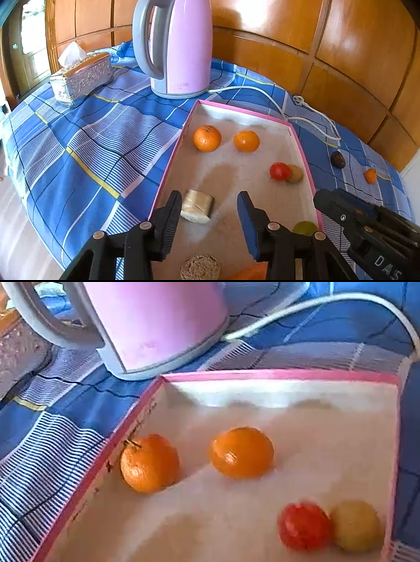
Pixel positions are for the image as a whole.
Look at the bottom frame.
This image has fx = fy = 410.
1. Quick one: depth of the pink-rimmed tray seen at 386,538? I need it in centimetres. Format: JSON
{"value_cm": 18.0}
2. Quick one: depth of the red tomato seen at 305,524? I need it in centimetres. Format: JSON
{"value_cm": 20.0}
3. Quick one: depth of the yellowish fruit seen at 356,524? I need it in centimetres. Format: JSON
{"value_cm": 19.8}
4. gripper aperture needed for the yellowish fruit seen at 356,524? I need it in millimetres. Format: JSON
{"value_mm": 26}
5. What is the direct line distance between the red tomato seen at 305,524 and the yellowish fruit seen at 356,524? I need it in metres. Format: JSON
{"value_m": 0.025}
